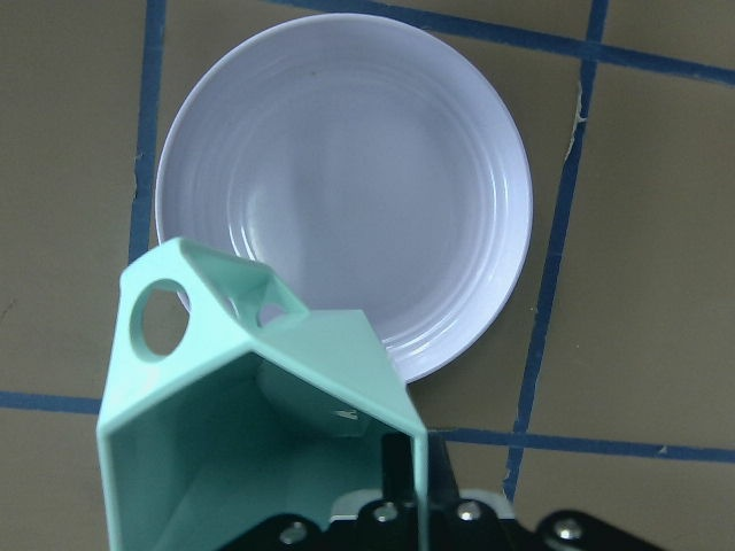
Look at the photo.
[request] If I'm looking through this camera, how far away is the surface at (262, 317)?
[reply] 21.1 centimetres
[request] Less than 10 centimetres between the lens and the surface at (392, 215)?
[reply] no
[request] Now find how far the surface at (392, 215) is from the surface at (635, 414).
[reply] 21.0 centimetres
